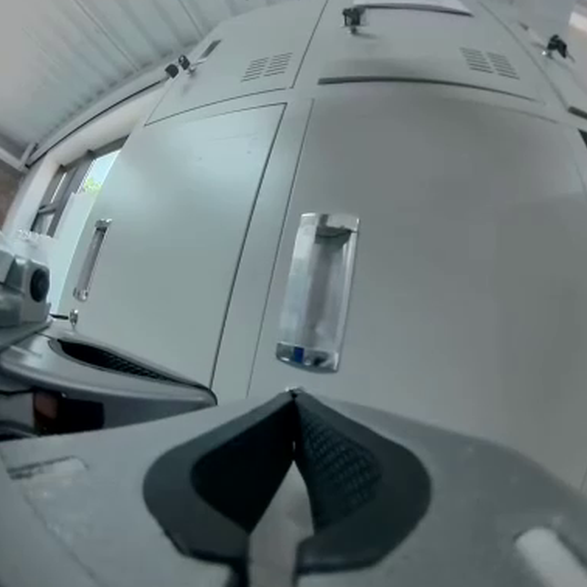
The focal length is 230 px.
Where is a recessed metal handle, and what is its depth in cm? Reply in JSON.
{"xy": [317, 298], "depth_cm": 15.5}
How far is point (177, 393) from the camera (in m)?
0.101
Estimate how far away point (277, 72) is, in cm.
25.1
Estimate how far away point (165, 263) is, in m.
0.204
